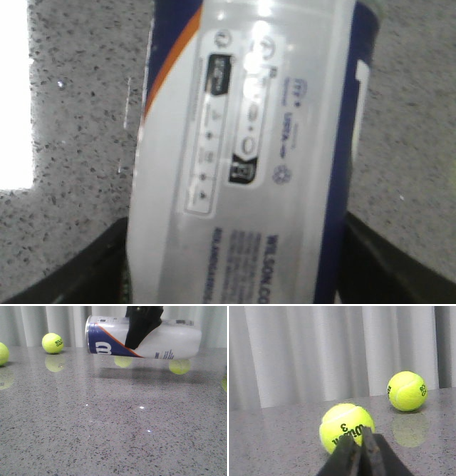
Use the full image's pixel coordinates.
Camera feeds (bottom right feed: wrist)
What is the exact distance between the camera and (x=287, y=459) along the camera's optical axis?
42.8cm

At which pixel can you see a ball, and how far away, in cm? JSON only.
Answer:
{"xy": [346, 426], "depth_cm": 38.0}

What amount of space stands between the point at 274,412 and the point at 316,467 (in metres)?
0.29

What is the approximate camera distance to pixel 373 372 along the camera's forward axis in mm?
668

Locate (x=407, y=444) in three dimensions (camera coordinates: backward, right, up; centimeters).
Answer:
(-42.3, 8.6, -7.0)

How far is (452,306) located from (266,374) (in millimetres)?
405

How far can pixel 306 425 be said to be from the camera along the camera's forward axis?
55.3cm

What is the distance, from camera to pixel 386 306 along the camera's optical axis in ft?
2.12

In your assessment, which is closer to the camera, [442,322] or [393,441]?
[393,441]

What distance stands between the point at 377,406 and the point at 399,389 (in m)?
0.09

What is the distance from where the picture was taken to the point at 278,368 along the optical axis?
0.69 m

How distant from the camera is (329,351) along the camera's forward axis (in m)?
0.66

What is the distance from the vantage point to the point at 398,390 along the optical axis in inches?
20.87

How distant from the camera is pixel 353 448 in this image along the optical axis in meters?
0.11

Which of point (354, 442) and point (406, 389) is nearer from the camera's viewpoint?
point (354, 442)

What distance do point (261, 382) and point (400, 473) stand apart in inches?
24.39

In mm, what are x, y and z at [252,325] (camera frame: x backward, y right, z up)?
(-653, -178, 131)
